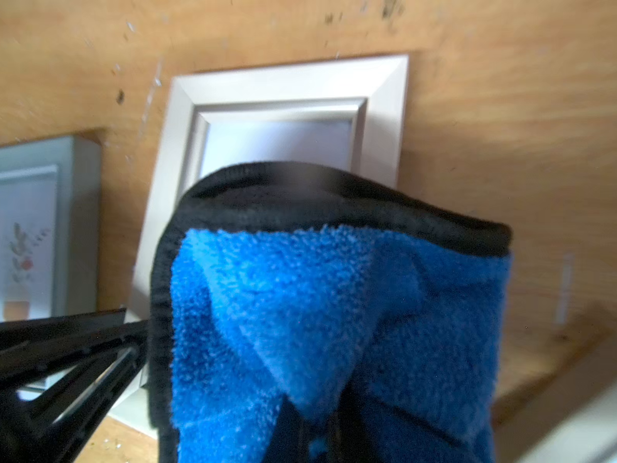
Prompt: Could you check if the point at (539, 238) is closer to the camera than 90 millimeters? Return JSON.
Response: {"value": false}

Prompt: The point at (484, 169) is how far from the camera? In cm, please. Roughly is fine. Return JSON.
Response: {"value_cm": 14}

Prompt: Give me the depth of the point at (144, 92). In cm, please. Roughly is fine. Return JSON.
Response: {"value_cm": 19}

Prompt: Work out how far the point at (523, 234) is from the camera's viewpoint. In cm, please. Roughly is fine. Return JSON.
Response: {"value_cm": 13}

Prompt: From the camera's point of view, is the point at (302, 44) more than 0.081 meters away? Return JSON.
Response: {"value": true}

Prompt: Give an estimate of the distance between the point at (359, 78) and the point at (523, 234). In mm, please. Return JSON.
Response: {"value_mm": 115}

